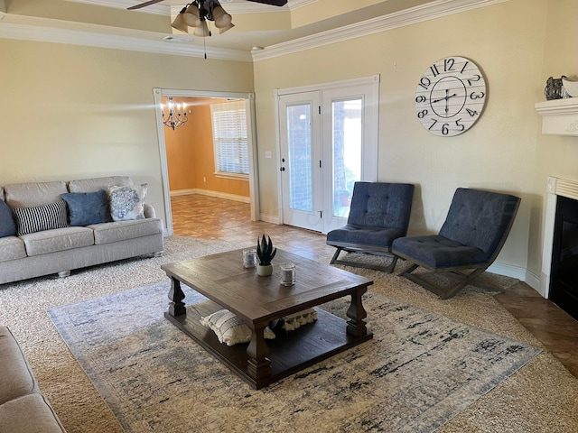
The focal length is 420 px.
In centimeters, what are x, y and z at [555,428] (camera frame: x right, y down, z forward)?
(125, 99, 197)

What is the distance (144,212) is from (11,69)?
2125 mm

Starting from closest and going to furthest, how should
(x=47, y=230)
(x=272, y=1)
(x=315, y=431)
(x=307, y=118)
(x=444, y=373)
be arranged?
1. (x=315, y=431)
2. (x=444, y=373)
3. (x=272, y=1)
4. (x=47, y=230)
5. (x=307, y=118)

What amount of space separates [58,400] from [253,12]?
4482 millimetres

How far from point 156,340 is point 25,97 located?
11.7ft

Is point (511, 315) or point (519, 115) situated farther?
point (519, 115)

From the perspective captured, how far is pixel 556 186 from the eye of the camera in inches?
130

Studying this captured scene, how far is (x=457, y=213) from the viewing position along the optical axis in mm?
4078

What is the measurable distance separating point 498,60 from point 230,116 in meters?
5.88

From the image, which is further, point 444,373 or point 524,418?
point 444,373

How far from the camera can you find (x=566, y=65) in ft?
10.5

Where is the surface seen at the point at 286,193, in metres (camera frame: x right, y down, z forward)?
(-0.04, -0.36, 6.55)

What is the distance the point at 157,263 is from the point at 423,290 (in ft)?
9.38

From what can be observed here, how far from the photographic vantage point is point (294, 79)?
599 cm

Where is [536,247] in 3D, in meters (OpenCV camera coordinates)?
(2.19, 0.28, 3.71)

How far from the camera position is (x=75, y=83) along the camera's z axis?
5.09 m

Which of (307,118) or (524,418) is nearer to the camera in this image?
(524,418)

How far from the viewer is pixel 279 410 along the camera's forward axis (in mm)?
2152

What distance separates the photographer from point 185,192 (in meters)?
10.1

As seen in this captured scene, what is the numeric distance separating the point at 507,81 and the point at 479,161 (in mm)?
761

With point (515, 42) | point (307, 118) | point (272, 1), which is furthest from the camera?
point (307, 118)

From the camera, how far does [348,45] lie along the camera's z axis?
5.20m

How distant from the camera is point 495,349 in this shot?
269 cm
